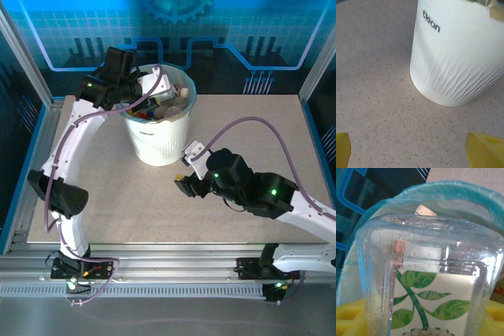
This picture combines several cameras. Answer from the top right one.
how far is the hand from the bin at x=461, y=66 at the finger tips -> 0.226 m.
